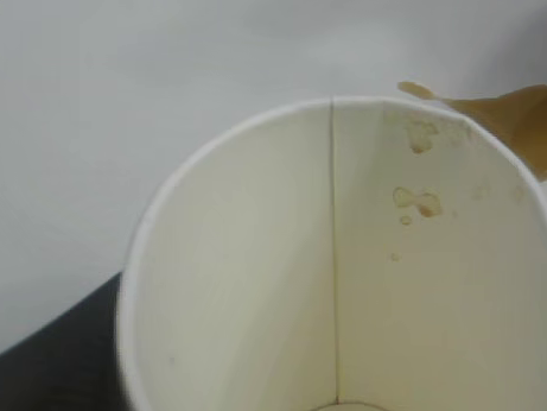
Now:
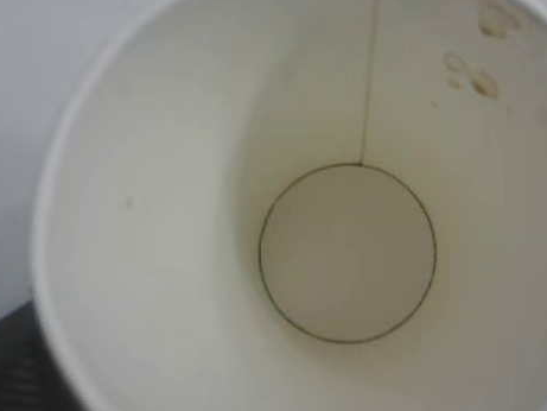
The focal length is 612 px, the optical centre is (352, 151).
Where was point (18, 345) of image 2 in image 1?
on the gripper
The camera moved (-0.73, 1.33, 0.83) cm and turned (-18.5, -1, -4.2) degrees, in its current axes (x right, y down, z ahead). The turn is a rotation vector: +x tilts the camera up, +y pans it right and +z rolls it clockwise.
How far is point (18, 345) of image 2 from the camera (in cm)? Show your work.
Match in image 1: it moves with the camera, so can't triangulate
Depth: about 8.5 cm
